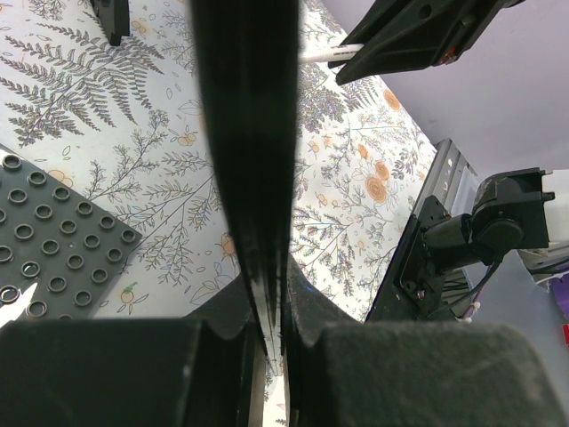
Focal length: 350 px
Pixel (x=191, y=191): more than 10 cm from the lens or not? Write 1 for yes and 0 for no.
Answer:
1
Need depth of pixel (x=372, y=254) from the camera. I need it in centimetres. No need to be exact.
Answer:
Its depth is about 40 cm.
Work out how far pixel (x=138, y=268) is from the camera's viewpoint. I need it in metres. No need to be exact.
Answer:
I'd say 0.24 m.
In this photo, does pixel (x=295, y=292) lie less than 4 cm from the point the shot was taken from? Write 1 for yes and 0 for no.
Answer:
0
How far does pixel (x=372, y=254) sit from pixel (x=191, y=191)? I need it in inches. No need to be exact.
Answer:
About 9 in apart.
